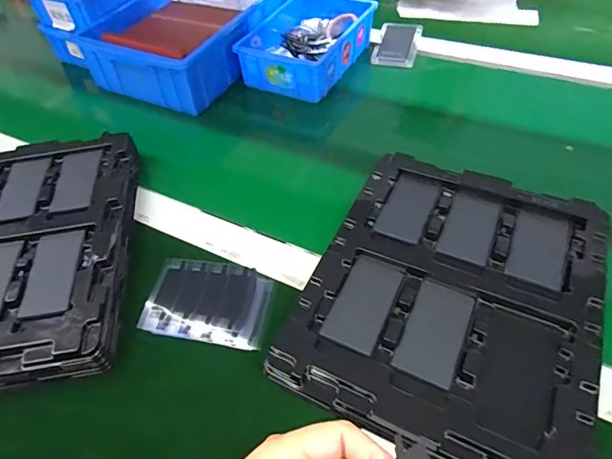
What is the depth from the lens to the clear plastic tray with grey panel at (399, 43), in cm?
67.6
